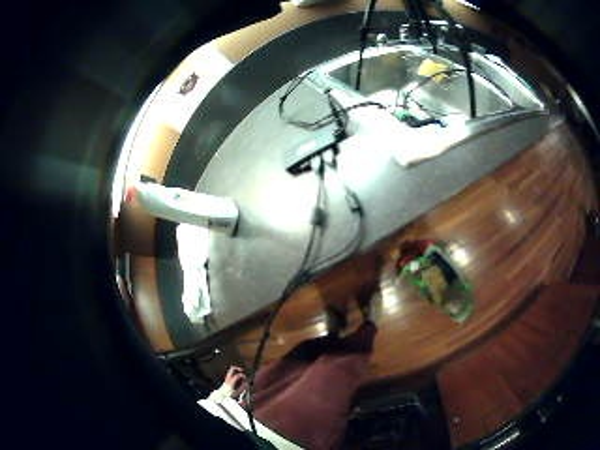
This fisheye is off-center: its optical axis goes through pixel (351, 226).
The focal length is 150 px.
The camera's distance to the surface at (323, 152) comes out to 0.207 m.
